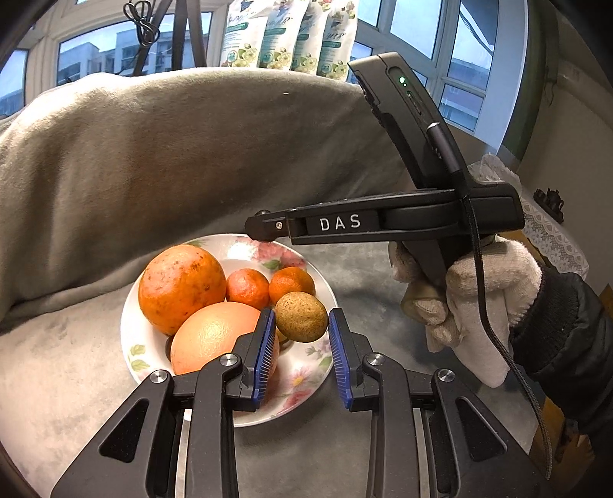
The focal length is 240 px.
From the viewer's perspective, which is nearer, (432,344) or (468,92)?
(432,344)

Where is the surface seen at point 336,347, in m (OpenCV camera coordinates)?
(0.015, 0.039, 0.093)

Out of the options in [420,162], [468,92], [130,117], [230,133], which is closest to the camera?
[420,162]

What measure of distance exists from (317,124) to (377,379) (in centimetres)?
25.3

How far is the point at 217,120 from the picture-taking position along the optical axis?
0.571 ft

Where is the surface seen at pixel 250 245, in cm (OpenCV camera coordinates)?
(-5.2, -0.9, 23.4)

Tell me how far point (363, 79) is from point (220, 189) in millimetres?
177

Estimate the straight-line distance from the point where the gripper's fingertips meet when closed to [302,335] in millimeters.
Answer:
16

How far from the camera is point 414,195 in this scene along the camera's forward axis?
89mm

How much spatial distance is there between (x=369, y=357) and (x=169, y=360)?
15.1 centimetres

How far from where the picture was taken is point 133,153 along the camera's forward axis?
0.14 m

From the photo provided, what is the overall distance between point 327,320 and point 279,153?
0.619ft

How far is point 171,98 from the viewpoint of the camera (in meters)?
0.14

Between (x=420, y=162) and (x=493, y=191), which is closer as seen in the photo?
(x=493, y=191)

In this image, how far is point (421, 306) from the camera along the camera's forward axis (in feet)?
0.42

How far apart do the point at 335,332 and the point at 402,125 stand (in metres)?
0.10

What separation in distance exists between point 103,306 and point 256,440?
0.19 meters

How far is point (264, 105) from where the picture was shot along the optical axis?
19.0cm

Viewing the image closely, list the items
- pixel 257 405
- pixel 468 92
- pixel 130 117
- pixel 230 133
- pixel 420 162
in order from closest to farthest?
pixel 257 405 → pixel 420 162 → pixel 130 117 → pixel 230 133 → pixel 468 92

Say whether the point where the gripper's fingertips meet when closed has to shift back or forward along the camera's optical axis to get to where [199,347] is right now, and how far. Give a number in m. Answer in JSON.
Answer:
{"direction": "back", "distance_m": 0.018}

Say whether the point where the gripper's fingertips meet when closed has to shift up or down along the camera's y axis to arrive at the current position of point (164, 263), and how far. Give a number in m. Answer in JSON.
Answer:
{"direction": "up", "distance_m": 0.029}

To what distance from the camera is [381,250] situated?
30.1cm

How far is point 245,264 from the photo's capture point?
229 millimetres

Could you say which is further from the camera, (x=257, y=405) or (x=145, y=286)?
(x=145, y=286)

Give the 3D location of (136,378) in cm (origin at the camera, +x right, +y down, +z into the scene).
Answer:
(-11.3, 8.5, 11.6)

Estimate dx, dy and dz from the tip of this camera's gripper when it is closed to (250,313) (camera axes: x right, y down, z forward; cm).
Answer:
(-3.1, 0.2, 0.9)

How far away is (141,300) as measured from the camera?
13.0 cm
